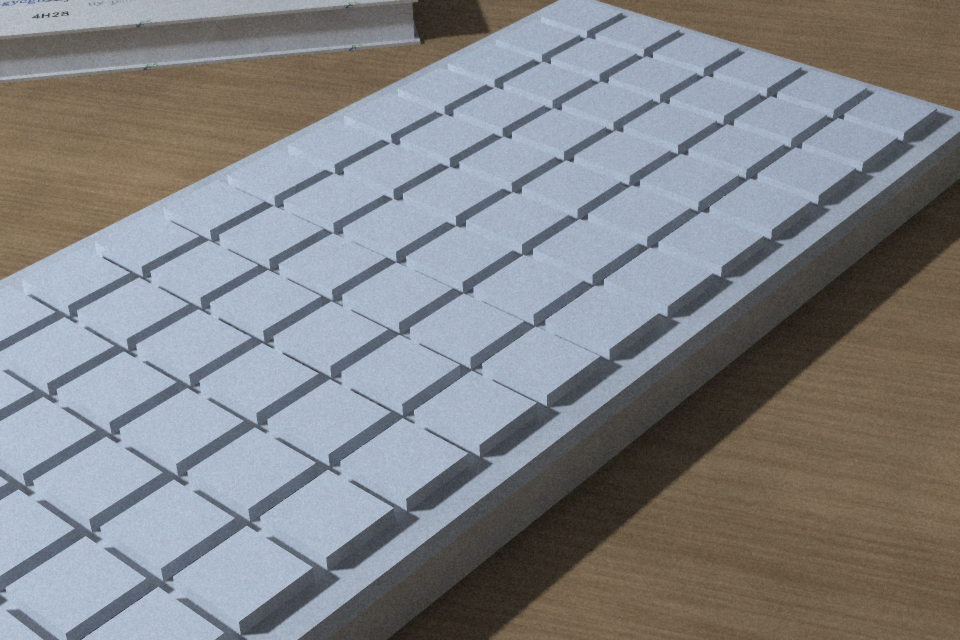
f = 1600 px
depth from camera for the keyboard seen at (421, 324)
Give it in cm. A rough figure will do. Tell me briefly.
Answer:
About 32 centimeters from the camera.
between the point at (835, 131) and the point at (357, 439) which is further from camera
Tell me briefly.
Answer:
The point at (835, 131), I'd say.
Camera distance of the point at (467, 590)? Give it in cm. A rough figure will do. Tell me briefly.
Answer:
About 28 centimeters.
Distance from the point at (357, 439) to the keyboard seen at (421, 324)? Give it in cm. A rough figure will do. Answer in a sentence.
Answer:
It comes to 4 centimeters.
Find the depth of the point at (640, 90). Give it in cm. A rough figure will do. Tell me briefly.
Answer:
40 centimeters, roughly.
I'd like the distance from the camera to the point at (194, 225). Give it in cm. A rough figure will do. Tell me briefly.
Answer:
Looks like 35 centimeters.
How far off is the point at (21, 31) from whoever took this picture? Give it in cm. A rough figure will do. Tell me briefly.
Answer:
About 45 centimeters.
